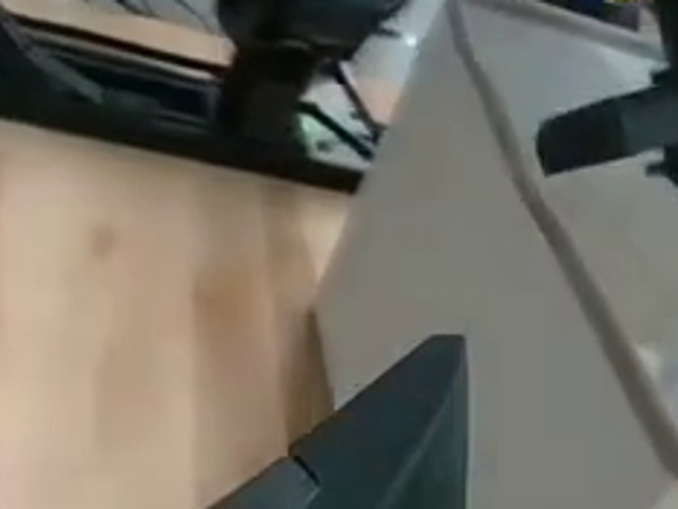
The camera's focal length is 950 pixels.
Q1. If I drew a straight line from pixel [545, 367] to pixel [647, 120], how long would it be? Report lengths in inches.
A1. about 3.5 in

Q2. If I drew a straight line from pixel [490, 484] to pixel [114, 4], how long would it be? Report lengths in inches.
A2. about 20.6 in

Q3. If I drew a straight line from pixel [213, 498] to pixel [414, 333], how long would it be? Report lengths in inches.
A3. about 4.5 in

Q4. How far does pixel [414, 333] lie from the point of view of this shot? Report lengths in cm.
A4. about 39.9 cm

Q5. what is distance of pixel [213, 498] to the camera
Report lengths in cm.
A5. about 42.8 cm

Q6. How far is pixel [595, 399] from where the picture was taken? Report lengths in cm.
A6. about 26.8 cm

